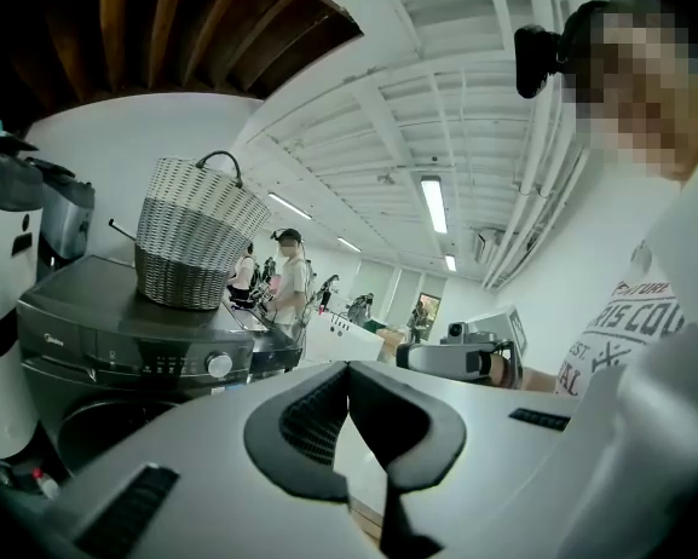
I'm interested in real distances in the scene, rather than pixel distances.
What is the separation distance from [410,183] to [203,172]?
6.655 ft

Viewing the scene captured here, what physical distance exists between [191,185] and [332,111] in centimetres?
175.8

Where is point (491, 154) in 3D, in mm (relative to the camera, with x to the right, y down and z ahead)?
(1368, -1174, 1271)

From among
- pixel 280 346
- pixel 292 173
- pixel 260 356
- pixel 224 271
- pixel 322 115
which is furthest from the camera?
pixel 292 173

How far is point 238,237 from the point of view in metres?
0.54

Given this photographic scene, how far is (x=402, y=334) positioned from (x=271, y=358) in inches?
158.65

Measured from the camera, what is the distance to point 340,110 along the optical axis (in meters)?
1.36

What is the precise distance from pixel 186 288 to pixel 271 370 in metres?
0.79

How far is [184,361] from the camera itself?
30.4 cm

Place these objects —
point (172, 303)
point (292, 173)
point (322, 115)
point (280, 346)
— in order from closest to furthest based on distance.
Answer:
point (172, 303), point (280, 346), point (322, 115), point (292, 173)

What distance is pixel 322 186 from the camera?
9.614 ft

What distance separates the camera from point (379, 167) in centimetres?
209.4

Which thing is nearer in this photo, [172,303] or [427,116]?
[172,303]

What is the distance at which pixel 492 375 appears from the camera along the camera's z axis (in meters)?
0.14

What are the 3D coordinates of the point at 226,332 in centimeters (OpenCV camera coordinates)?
(-33.3, 14.7, 43.4)

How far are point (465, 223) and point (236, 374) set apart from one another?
3302 mm

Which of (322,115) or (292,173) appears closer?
(322,115)

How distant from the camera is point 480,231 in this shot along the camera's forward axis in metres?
2.62

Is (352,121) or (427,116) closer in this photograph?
(427,116)

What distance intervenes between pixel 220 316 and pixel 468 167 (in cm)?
239.2

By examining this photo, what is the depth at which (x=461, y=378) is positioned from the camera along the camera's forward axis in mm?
137

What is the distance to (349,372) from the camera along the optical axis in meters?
0.10

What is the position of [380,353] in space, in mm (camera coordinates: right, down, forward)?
(630, 1487, 3498)
